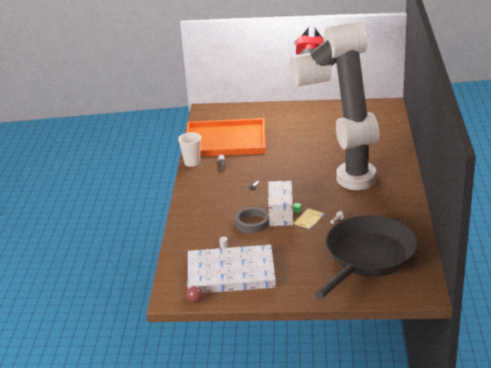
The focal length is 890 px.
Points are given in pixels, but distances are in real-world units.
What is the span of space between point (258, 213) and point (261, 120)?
552 millimetres

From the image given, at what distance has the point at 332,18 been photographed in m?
2.979

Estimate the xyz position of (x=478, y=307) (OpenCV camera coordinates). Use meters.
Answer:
(0.888, 0.470, 3.379)

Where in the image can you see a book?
(232, 268)

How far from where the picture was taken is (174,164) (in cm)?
441.6

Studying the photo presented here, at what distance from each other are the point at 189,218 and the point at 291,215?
0.302 m

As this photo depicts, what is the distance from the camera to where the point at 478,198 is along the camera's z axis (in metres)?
4.003

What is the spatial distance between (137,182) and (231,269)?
2.058 meters

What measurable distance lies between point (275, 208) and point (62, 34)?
258.8 cm

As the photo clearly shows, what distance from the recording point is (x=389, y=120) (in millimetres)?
2984

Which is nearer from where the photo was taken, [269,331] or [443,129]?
[443,129]

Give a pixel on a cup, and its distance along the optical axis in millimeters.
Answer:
(190,148), 2758 millimeters

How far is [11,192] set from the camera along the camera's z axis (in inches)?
168.51

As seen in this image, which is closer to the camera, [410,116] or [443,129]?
[443,129]

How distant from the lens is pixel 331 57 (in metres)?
2.525

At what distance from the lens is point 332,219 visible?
2.480 m

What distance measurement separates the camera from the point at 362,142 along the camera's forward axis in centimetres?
256.4

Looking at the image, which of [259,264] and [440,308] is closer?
[440,308]

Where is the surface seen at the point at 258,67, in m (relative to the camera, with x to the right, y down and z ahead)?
(0.047, -0.408, 3.088)
